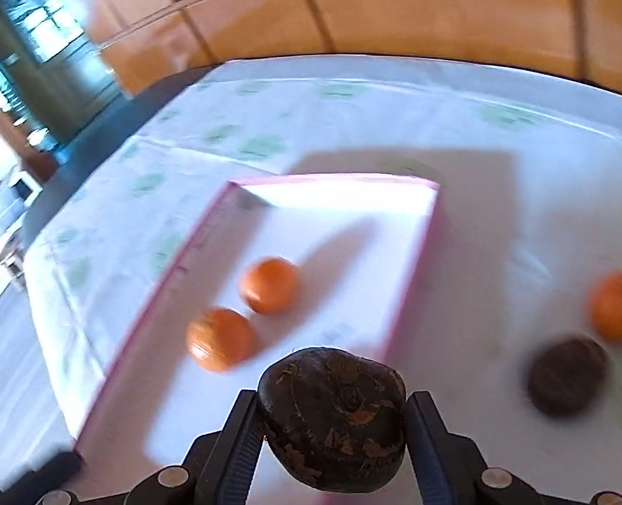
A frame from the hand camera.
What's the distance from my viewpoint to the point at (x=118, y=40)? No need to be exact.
approximately 105 centimeters
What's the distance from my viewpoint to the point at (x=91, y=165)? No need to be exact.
approximately 71 centimeters
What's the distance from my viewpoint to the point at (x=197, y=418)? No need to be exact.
approximately 24 centimeters
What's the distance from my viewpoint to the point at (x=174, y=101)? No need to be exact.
approximately 71 centimeters
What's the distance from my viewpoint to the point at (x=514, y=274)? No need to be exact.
approximately 22 centimeters
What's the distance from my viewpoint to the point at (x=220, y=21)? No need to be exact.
approximately 68 centimeters
